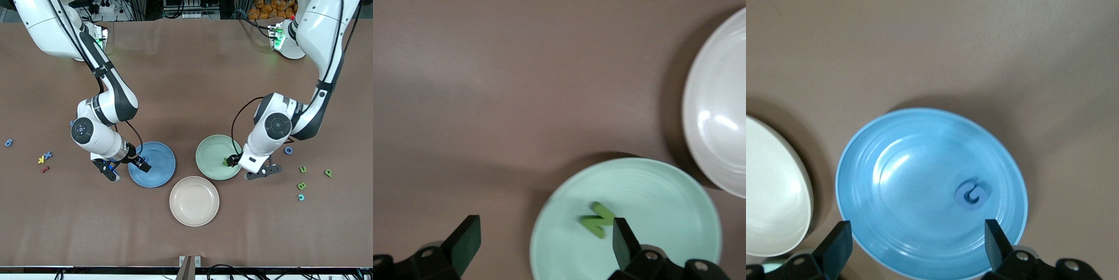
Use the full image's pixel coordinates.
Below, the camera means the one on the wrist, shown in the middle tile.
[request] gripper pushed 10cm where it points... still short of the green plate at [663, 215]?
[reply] No
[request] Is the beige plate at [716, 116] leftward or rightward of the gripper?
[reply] Right
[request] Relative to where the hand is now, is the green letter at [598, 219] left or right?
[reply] Right
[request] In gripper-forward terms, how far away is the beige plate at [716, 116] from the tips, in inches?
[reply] Roughly 3.2in
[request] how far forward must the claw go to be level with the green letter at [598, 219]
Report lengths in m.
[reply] Roughly 0.068m
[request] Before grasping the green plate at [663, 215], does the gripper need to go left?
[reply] No
